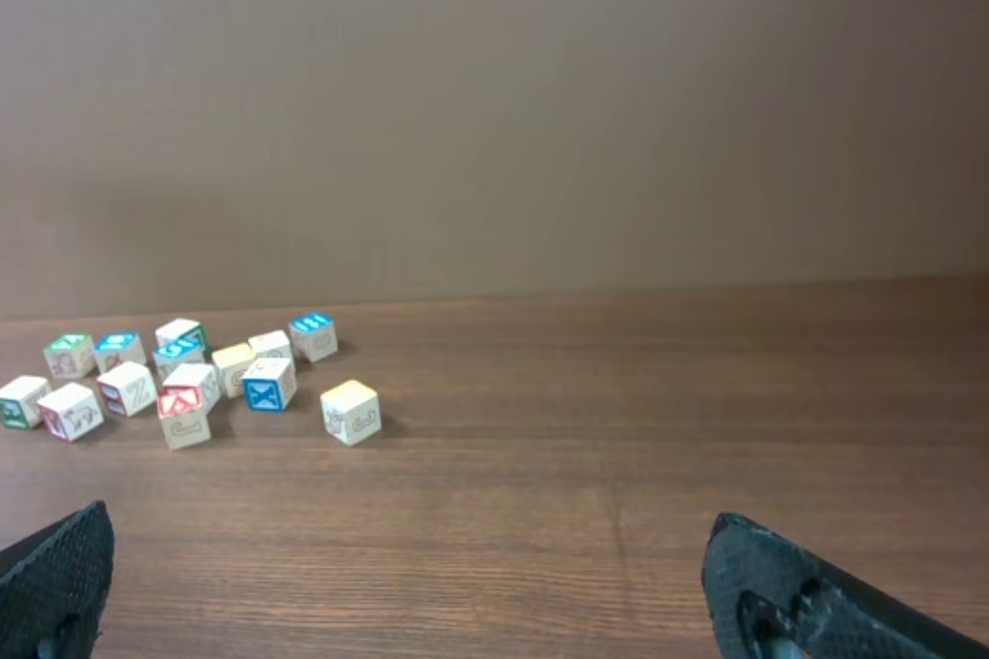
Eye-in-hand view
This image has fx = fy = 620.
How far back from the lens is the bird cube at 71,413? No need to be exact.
45 centimeters, roughly.
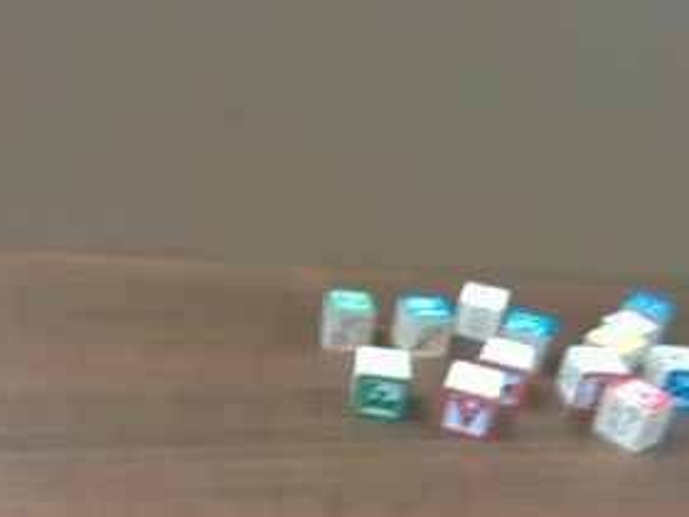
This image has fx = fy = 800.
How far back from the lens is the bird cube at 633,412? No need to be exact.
46 centimeters, roughly.
